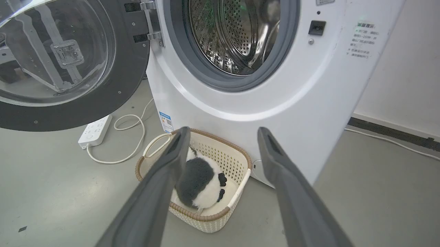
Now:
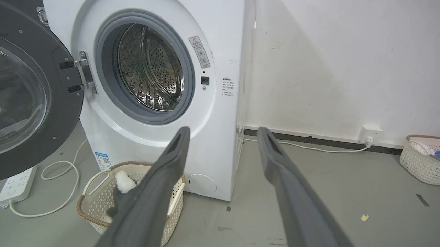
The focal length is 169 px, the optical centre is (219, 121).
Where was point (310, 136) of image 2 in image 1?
[430, 138]
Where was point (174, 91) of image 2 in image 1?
[246, 53]
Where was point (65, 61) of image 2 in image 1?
[131, 2]
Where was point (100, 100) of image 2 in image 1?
[166, 55]
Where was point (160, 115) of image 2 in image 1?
[232, 80]
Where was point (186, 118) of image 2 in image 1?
[267, 88]
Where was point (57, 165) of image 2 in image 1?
[128, 118]
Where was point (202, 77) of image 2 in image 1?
[313, 22]
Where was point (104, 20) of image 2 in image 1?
out of view
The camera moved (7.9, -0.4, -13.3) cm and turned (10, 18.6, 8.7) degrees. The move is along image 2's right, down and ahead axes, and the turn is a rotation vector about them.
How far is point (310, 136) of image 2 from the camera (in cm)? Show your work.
Same point in image 1: (430, 138)
Lens distortion: too large to triangulate
Estimated depth: about 100.0 cm
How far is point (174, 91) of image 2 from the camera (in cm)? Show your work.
Same point in image 1: (246, 53)
Lens distortion: small
Without the rotation = (246, 53) rotated by (-10, -18.6, -8.7) degrees = (183, 86)
Parallax in x = 183 - 174 = 9 px, too small to triangulate
Estimated depth: about 93.1 cm
